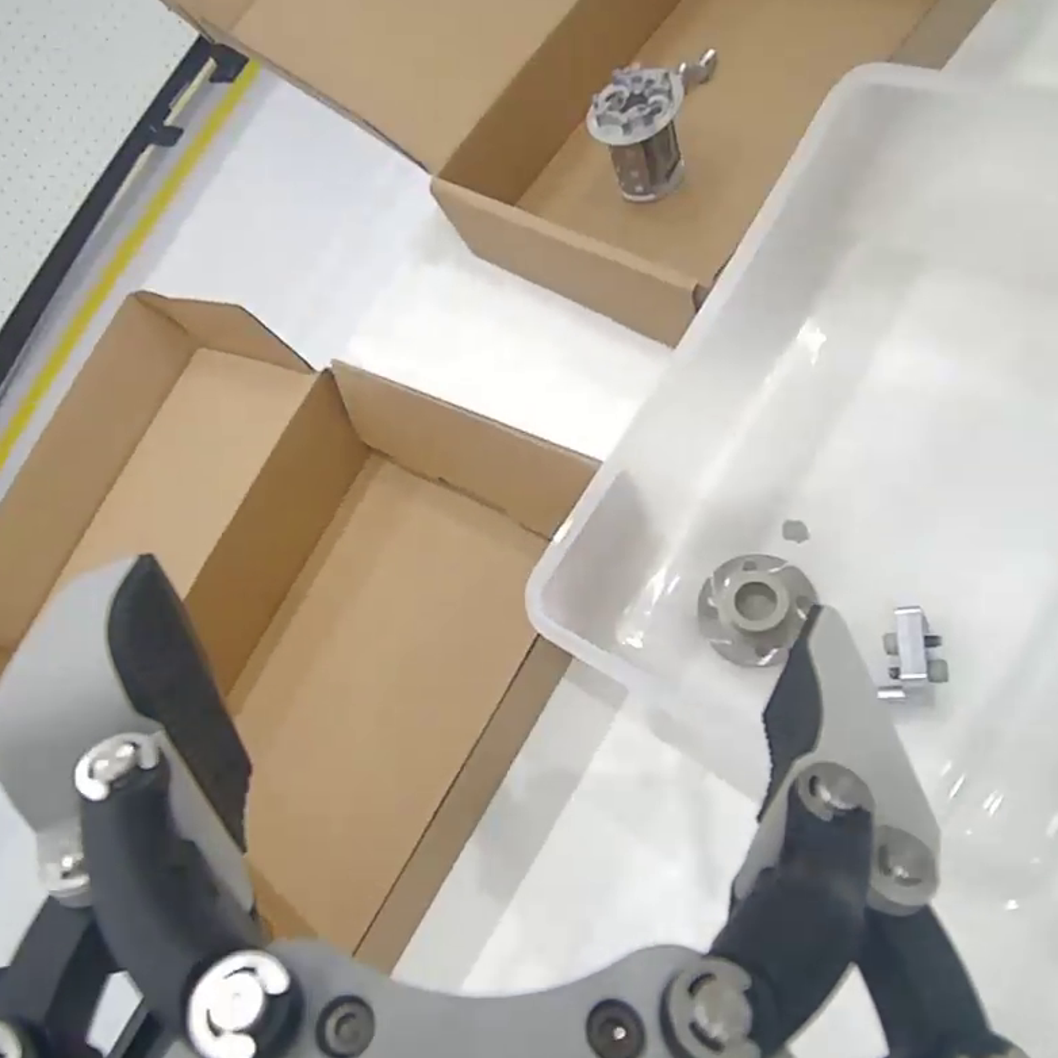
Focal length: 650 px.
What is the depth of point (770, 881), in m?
0.076
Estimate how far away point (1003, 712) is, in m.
0.263
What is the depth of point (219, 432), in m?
0.451
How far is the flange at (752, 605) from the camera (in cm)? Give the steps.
Actual size ≈ 5.3 cm
Endpoints: (726, 659), (777, 557)
Apparent size = √((777 - 726)² + (659 - 557)²) = 114 px
Depth = focal length · actual size / apparent size = 650 · 5.3 / 114 = 30.2 cm
